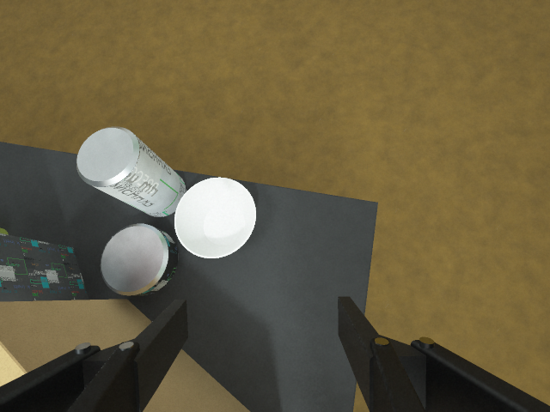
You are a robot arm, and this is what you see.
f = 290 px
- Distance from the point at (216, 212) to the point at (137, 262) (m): 0.110
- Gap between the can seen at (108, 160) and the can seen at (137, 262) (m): 0.015
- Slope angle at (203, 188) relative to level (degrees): 67
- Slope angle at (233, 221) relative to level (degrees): 0
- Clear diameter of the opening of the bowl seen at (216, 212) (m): 0.094
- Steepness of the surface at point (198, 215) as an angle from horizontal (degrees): 61
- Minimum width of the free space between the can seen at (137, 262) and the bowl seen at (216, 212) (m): 0.021
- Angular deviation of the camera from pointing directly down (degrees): 18
